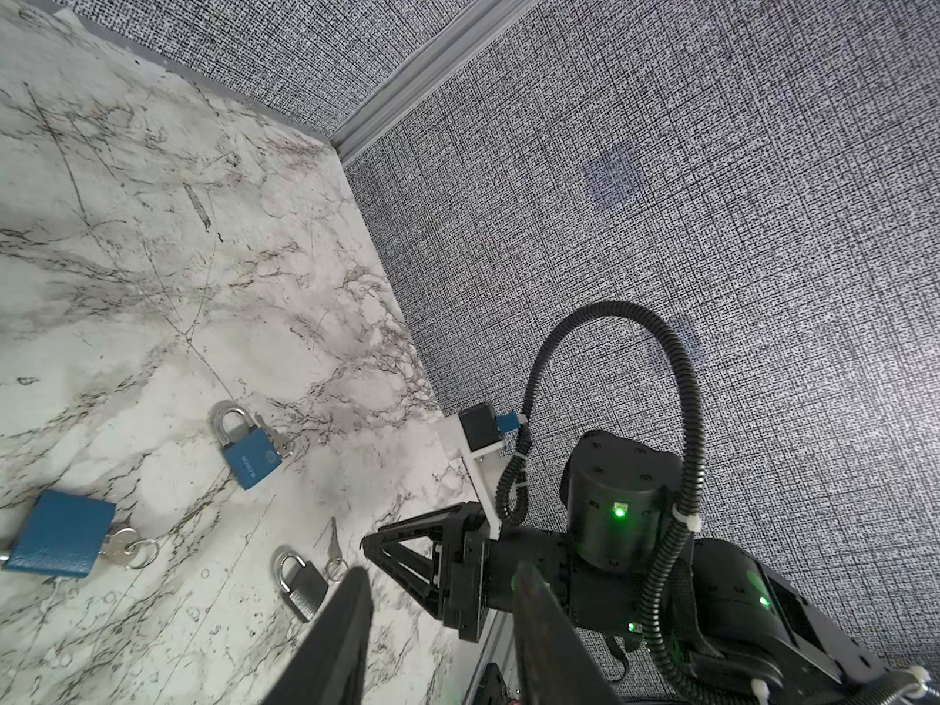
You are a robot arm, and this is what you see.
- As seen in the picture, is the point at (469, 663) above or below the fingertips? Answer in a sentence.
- The point at (469, 663) appears below the fingertips in the picture.
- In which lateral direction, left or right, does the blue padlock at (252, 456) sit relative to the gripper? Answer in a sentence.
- To center on the blue padlock at (252, 456), the arm must translate left.
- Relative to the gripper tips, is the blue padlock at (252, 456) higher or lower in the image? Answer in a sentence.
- The blue padlock at (252, 456) is higher in the image.
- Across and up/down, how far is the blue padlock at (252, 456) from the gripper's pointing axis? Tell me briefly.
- Move 5.8 inches left and 4.6 inches down.
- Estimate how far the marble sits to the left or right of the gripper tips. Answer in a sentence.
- The side offset from the fingertips to the marble works out to 9.3 inches left.
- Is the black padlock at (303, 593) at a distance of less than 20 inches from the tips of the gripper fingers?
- yes
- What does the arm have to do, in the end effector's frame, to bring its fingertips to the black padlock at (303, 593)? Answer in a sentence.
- Move the gripper 4.2 inches left, 8.2 inches down and 5.7 inches forward.
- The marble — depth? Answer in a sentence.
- The distance from the camera to the marble is 11.6 inches.
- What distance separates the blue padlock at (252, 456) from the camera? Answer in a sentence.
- The distance from the camera to the blue padlock at (252, 456) is 12.4 inches.
